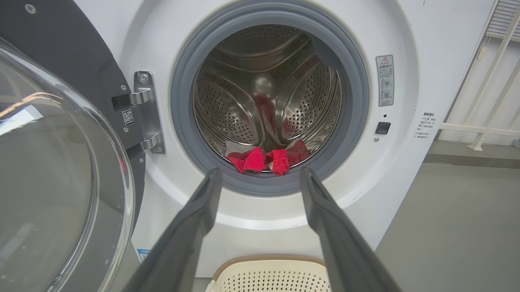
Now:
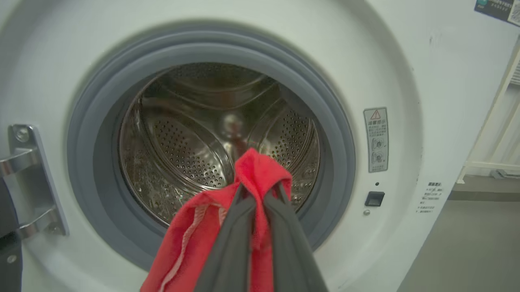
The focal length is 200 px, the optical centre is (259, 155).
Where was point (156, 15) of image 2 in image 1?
out of view
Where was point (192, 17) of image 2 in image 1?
out of view
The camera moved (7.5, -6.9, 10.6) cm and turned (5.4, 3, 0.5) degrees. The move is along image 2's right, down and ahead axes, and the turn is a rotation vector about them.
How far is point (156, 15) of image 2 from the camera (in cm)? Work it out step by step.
Match in image 1: out of view, so can't triangulate
Depth by eye ≈ 16.0 cm
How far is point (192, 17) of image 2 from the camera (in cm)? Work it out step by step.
Match in image 1: out of view, so can't triangulate
Depth by eye ≈ 15.9 cm
